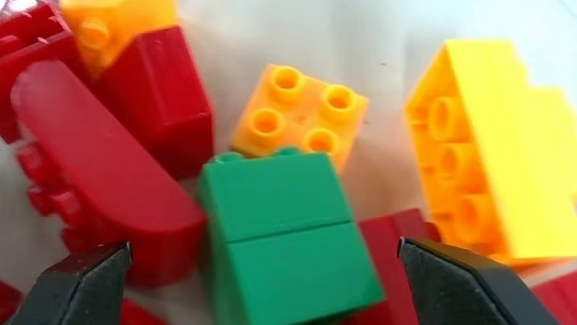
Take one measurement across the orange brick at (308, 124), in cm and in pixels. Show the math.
Actual size ≈ 3.2 cm
Endpoints: (248, 103), (354, 141)
Size in pixels = √((354 − 248)² + (141 − 103)²) = 113 px
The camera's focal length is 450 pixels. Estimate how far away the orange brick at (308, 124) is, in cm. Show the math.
Depth = focal length × actual size / size in pixels = 450 × 3.2 / 113 = 12.7 cm
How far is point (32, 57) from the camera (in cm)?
11.0
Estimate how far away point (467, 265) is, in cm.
7.6
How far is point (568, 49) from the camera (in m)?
0.176
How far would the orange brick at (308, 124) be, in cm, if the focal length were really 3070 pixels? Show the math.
Depth = focal length × actual size / size in pixels = 3070 × 3.2 / 113 = 86.9 cm
